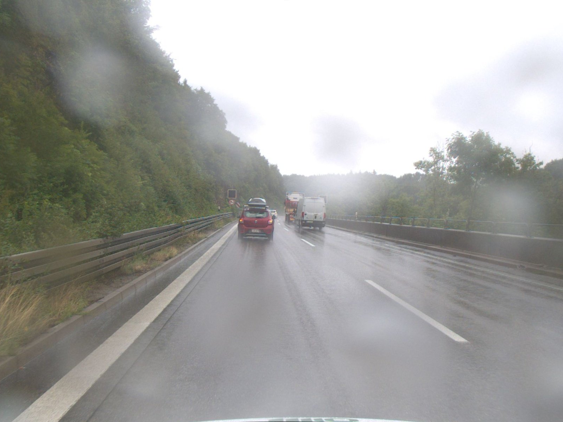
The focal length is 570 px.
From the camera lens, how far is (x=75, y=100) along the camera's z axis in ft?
77.6

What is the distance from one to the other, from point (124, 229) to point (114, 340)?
5.26 m

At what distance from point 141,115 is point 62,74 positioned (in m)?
18.6

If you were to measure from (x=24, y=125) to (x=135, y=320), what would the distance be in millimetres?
9295

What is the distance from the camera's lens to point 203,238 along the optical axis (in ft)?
81.3

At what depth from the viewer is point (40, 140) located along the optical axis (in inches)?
586

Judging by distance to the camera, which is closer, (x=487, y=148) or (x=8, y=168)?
(x=8, y=168)

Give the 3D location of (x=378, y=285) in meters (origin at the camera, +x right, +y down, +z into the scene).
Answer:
(2.02, 1.48, 11.87)

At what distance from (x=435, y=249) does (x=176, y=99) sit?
151 ft

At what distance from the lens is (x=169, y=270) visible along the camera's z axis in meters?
13.8

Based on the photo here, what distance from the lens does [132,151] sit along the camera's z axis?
2726 centimetres

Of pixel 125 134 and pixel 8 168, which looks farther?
pixel 125 134

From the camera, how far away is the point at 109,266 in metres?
11.3

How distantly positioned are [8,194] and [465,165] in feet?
92.9

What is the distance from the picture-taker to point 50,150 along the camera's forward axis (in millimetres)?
15840

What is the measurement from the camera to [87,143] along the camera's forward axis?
19.2 meters

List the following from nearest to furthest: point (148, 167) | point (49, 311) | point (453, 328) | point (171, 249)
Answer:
point (49, 311)
point (453, 328)
point (171, 249)
point (148, 167)

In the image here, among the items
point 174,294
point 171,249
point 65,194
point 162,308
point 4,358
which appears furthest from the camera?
point 171,249

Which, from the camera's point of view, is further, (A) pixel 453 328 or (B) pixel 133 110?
(B) pixel 133 110

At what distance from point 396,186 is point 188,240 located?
51073 mm

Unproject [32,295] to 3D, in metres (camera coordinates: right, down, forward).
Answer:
(-2.82, 0.91, 6.46)

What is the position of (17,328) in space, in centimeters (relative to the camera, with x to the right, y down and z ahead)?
(-264, 112, 569)

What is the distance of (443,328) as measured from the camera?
7.57 m
